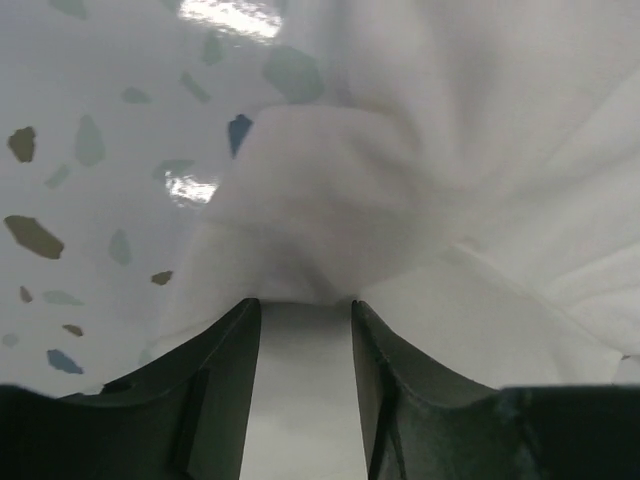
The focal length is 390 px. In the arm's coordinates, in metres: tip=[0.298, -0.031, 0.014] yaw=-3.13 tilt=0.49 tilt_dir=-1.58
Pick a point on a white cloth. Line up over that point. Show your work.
White cloth: pixel (512, 240)
Spot straight below the gripper: (305, 300)
Gap right in the image ≈ 0.078 m
Gap up in the image ≈ 0.025 m
Image right, in the arm's axes = (cos(yaw), sin(yaw)) = (cos(-3.13), sin(-3.13)) = (-1.000, -0.012)
Image up, in the arm's axes = (-sin(yaw), cos(yaw)) = (0.012, -1.000)
Move = gap right × image right + gap up × image up = 0.078 × (-1.000, -0.012) + 0.025 × (0.012, -1.000) = (-0.078, -0.026) m
Goal = tip + move = (0.298, -0.031) + (-0.078, -0.026) = (0.220, -0.057) m
Distance to move = √((-0.078)² + (-0.026)²) = 0.082 m
Lined up already (within 0.02 m)? 0.082 ≥ 0.02, so no
